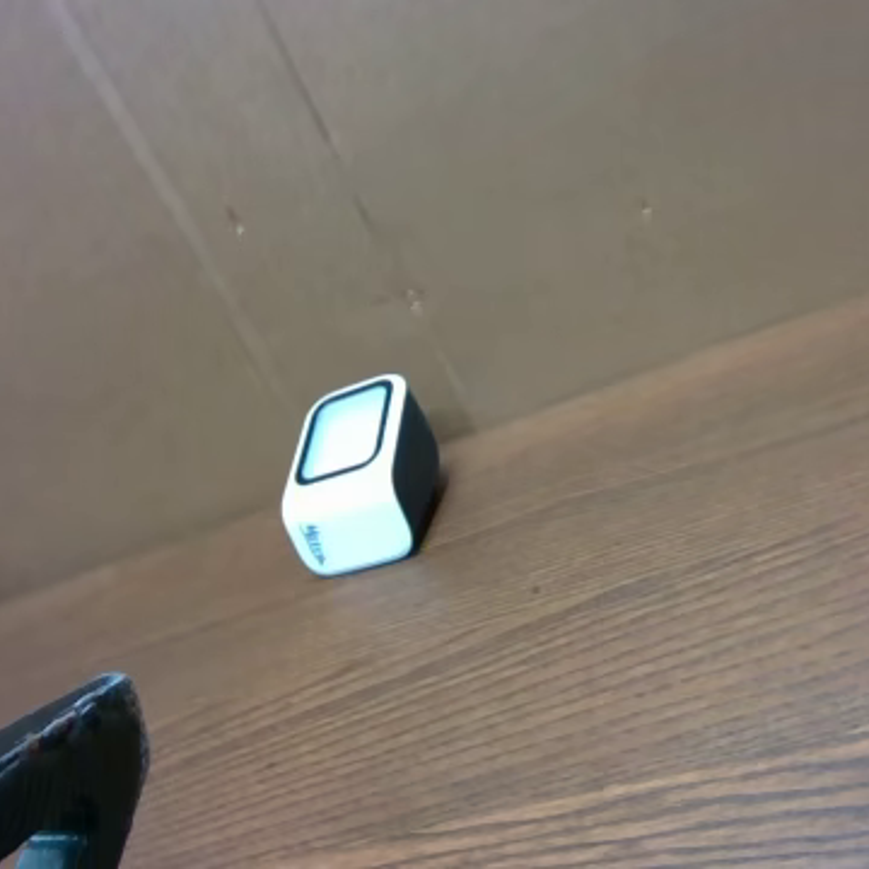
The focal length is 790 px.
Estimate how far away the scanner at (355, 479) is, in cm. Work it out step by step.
True size ≈ 11.5 cm
Opposite edges: (284, 503), (437, 452)
Size in the image = √((437 - 284)² + (503 - 452)²) = 161 px
Depth = focal length × true size / size in the image = 790 × 11.5 / 161 = 56.4 cm
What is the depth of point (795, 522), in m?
0.40
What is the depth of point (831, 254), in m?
0.57
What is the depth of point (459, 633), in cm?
43.2
